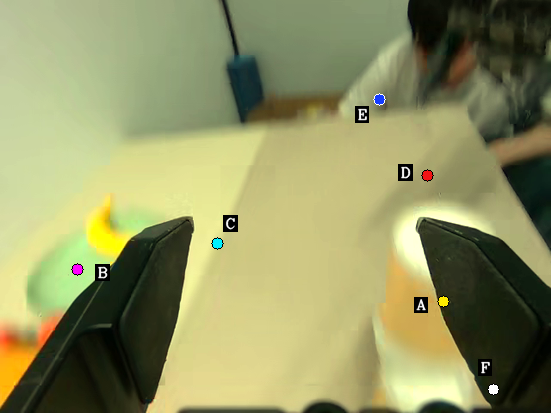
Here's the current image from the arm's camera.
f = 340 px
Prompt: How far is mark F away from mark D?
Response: Roughly 46.8 centimeters.

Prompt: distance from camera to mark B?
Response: Roughly 48.6 centimeters.

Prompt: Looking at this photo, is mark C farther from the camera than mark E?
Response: No.

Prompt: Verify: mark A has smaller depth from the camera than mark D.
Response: Yes.

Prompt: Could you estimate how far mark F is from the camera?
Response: Roughly 6.9 centimeters.

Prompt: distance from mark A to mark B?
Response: Roughly 52.1 centimeters.

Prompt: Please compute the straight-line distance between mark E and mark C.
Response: Roughly 77.0 centimeters.

